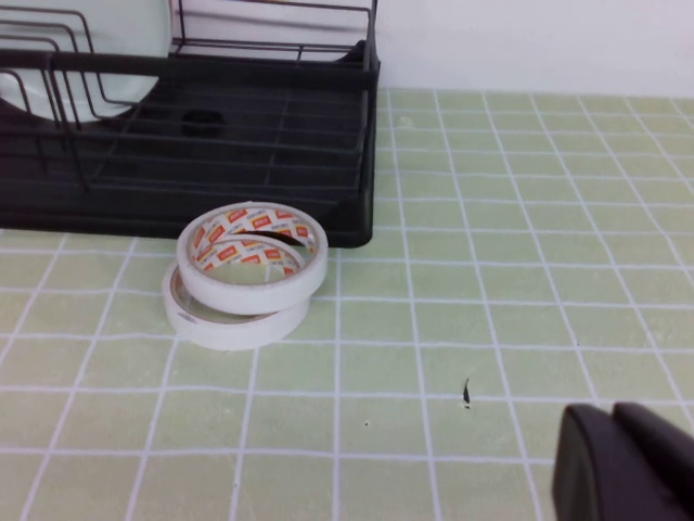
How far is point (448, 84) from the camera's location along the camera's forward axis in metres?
0.707

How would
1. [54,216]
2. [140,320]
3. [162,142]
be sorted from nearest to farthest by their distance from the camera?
1. [140,320]
2. [54,216]
3. [162,142]

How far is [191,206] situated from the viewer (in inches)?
18.61

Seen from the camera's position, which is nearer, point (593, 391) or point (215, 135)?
point (593, 391)

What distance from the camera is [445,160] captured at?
1.843ft

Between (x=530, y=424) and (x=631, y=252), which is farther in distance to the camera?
(x=631, y=252)

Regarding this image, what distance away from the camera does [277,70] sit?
1.265 ft

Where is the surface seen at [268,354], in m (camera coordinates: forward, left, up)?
(0.389, 0.045, -0.047)

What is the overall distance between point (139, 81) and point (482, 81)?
352 mm

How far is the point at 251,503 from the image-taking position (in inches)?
12.57

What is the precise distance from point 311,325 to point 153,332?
0.095m

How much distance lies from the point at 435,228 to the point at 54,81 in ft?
0.892

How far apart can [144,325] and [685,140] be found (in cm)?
50.9

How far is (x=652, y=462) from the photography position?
9.4 centimetres

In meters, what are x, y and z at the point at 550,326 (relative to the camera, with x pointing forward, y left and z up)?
(0.420, -0.131, -0.033)

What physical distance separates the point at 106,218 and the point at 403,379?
240 mm

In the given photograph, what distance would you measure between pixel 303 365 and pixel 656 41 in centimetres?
54.0

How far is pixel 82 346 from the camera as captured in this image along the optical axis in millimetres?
385

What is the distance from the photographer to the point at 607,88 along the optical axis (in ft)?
2.323

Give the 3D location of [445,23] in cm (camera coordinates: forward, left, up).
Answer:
(67.3, -10.2, 25.5)

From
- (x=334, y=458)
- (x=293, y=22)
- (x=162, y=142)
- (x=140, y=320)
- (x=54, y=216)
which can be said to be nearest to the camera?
(x=334, y=458)

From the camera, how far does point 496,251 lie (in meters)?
0.473

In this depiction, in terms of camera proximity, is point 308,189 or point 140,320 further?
point 308,189
